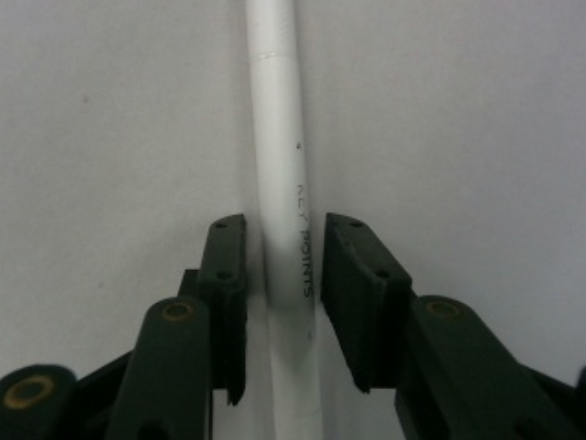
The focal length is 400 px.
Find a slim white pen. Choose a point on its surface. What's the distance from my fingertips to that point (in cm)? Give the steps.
Where the fingertips would meet: at (286, 246), depth ≈ 11.4 cm
Slim white pen: at (275, 85), depth ≈ 10.6 cm
Forward = object depth - fingertip depth = 10.6 - 11.4 = -0.8 cm
Right of the fingertips ≈ -0.4 cm
Down from the fingertips ≈ -4.3 cm
Straight-line distance = √(forward² + right² + down²) = √((-0.8)² + (-0.4)² + (-4.3)²) = 4.4 cm
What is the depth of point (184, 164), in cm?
11.4
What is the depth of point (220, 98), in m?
0.114
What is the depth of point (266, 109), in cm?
10.3
